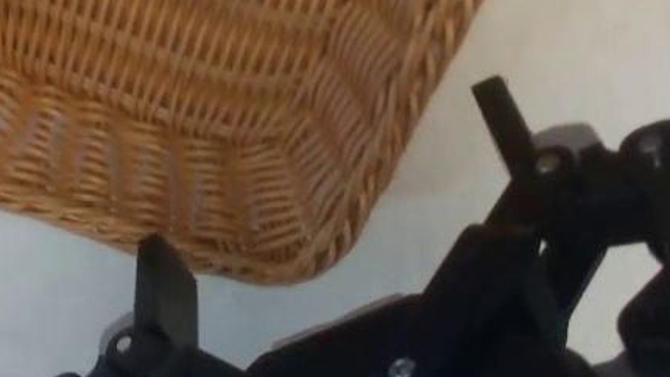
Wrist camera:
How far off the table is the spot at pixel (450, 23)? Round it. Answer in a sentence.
Its height is 6 cm.
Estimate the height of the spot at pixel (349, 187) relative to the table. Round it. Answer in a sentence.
It's 6 cm up.
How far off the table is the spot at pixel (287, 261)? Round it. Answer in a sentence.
It's 6 cm up.
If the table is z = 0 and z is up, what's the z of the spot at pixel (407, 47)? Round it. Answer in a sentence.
Its height is 6 cm.
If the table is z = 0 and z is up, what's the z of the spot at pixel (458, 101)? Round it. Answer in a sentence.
It's 0 cm up.
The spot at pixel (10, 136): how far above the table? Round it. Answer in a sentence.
It's 4 cm up.
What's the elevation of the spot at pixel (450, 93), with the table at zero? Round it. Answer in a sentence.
Its height is 0 cm.
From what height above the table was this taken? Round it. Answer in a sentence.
It's 35 cm up.
